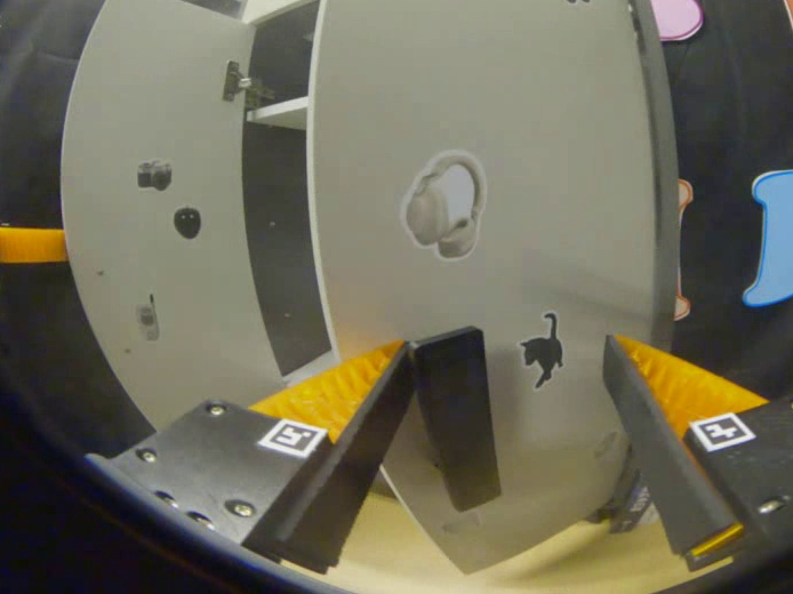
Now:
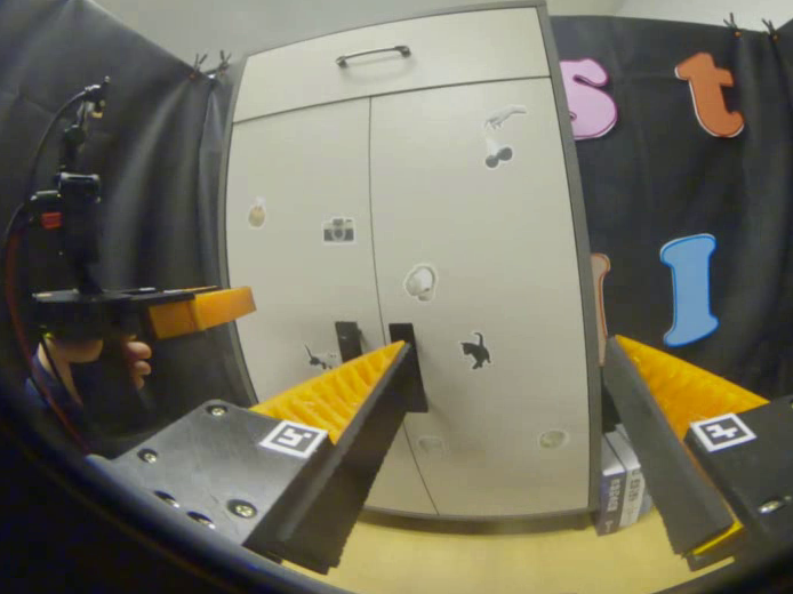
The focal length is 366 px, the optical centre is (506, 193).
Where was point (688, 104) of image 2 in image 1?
[783, 18]
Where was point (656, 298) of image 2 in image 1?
[743, 243]
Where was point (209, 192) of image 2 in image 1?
hidden
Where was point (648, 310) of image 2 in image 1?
[733, 256]
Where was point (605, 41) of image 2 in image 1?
out of view
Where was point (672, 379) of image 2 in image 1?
on the gripper
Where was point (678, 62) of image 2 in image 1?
out of view
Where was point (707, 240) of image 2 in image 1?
out of view
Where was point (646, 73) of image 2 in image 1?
out of view
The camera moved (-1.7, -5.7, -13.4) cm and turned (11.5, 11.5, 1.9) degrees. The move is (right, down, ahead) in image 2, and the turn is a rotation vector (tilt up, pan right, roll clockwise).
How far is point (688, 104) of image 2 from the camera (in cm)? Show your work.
In image 1: (783, 18)
Lens distortion: too large to triangulate
Estimated depth ≈ 84.6 cm
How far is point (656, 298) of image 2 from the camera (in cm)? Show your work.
In image 1: (743, 243)
Lens distortion: too large to triangulate
Estimated depth ≈ 76.2 cm
